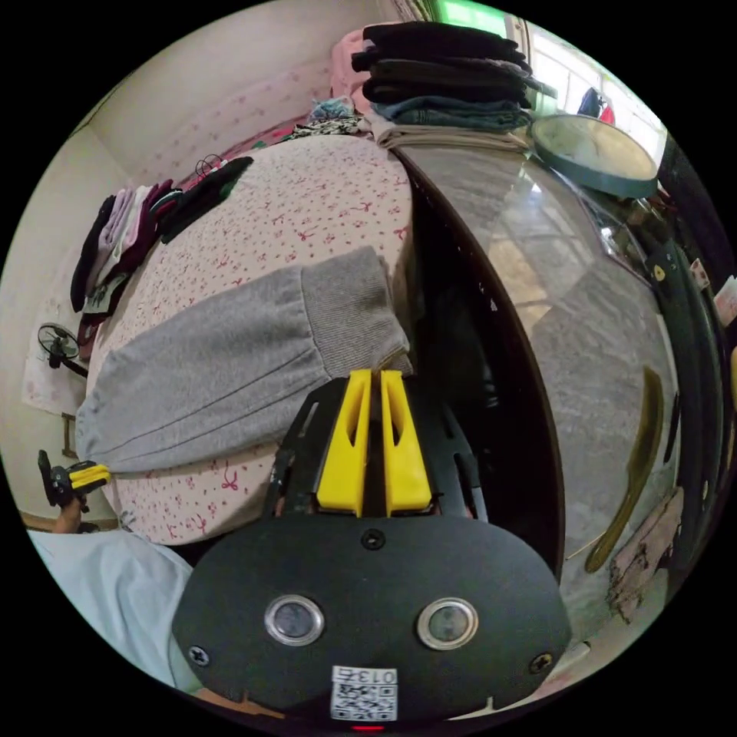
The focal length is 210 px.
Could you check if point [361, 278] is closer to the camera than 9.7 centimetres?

Nope

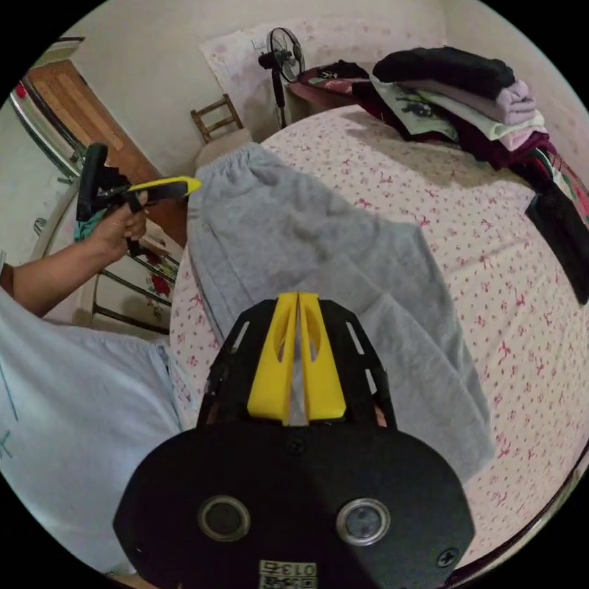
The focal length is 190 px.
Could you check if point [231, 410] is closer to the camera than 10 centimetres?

Yep

